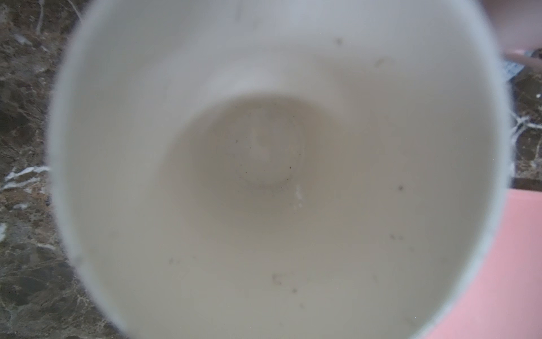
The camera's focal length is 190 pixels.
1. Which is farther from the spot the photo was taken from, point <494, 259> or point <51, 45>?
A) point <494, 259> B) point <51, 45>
A)
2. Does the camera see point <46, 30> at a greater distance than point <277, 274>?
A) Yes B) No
A)
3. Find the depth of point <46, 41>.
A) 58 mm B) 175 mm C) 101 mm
B)
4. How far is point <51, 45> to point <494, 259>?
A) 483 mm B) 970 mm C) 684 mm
A)
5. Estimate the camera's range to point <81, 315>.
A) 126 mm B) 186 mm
B)
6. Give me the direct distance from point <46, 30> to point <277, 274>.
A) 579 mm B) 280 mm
B)
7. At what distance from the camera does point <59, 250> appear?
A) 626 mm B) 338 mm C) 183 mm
C)
